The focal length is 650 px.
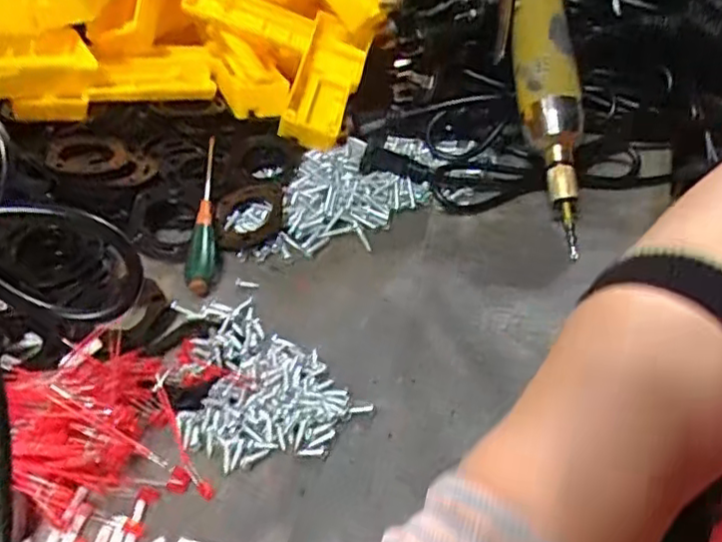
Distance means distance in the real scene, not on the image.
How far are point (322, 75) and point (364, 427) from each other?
0.301 meters

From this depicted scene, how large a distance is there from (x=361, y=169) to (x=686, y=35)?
0.264 metres

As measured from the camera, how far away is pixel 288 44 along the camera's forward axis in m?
0.497

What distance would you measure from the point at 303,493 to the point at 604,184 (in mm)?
309

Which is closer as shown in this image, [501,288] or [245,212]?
[501,288]

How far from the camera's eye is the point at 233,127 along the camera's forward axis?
0.493 metres

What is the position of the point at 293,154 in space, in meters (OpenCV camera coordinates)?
(-0.048, -0.083, 0.461)

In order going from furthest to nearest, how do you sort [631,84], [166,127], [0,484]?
[631,84]
[166,127]
[0,484]

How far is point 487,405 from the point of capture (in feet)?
1.042

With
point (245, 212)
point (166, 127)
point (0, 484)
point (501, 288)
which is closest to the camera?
point (0, 484)

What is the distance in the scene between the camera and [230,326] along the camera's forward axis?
352 millimetres

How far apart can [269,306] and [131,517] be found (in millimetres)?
133

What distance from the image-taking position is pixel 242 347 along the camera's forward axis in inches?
13.20

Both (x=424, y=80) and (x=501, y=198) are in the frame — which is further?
(x=424, y=80)

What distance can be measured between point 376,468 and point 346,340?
0.079m

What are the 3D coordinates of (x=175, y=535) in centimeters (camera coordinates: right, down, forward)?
(-7.5, 10.7, 26.3)

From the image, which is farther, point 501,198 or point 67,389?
point 501,198

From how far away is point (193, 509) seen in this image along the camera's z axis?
27.2 cm

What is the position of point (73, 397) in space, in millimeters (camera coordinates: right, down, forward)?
(-128, 56, 289)

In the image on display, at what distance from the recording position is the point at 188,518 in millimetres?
269

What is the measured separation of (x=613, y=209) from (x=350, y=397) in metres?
0.243

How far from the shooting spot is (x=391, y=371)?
0.333 metres

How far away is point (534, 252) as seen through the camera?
0.416m
